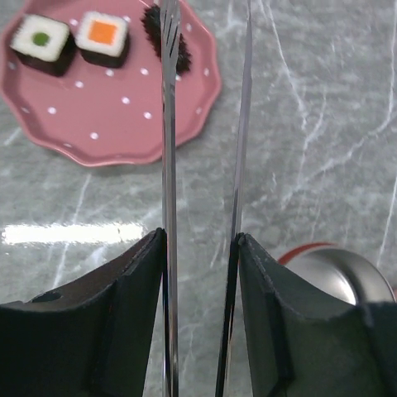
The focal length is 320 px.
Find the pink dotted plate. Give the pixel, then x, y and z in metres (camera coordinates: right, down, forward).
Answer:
(116, 116), at (-0.076, -0.076, 0.302)

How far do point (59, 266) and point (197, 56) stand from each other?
236 millimetres

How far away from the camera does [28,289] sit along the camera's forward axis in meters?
0.27

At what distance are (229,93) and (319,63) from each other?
113 millimetres

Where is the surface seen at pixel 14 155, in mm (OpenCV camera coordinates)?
(-163, -38, 294)

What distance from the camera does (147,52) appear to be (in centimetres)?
31.9

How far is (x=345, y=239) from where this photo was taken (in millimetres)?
312

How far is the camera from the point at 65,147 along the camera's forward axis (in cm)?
28.0

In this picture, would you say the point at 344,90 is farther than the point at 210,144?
Yes

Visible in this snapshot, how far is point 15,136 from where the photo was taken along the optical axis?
0.30 m

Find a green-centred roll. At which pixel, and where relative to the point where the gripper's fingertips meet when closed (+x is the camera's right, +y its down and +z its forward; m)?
[41,39], offset (-0.137, -0.156, 0.135)

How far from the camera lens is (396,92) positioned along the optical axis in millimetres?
355

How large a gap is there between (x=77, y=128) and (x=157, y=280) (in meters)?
0.21

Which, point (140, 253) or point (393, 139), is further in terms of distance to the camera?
point (393, 139)

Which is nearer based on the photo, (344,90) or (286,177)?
(286,177)

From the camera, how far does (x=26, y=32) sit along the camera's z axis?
0.28 m

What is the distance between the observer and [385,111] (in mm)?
348

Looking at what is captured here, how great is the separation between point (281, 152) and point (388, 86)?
0.16 m

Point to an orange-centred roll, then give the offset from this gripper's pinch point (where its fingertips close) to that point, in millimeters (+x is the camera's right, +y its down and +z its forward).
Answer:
[102,36], offset (-86, -163, 143)

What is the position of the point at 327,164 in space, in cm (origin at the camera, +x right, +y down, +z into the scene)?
(13.2, -3.5, 32.7)
